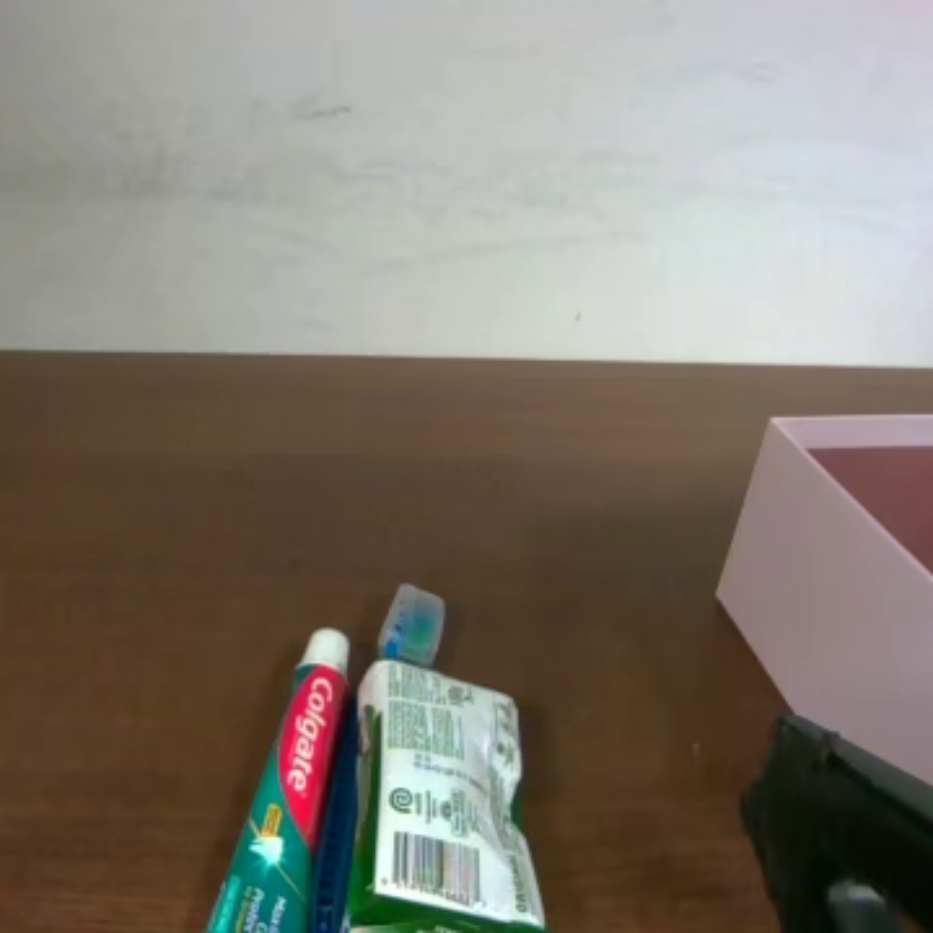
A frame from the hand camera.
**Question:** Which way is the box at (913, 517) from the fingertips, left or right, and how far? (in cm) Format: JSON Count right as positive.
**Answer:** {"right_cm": 25}

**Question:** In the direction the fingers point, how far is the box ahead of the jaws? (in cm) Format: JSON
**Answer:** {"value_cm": 25}

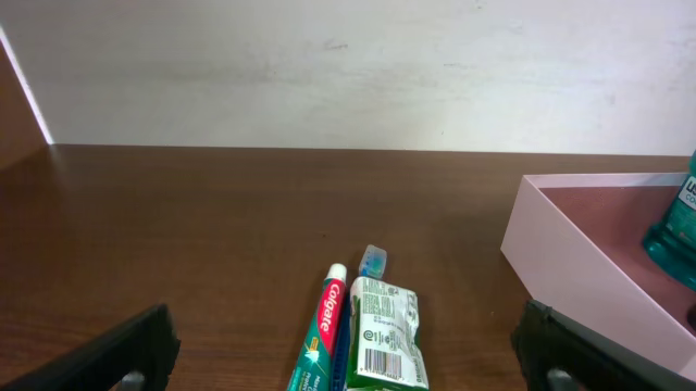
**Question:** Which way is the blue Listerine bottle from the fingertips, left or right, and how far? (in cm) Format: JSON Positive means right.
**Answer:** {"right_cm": 32}

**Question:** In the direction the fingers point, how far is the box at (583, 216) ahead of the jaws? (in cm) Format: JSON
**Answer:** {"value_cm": 25}

